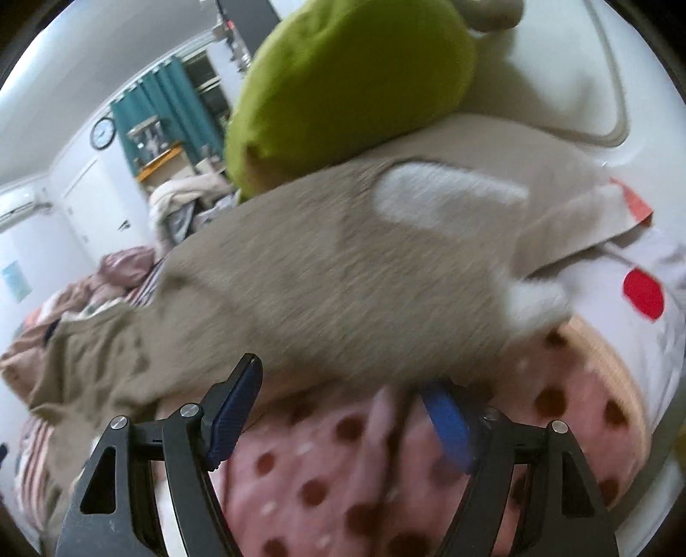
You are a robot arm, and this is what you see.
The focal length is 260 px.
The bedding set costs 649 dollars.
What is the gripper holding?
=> Nothing; its jaws look open
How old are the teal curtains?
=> Can't tell from the photo
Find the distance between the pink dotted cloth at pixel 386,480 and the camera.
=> about 10.2cm
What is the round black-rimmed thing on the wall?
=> A clock
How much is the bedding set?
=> The bedding set costs 649 dollars.
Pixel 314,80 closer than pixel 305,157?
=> yes
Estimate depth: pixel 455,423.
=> about 7.1cm
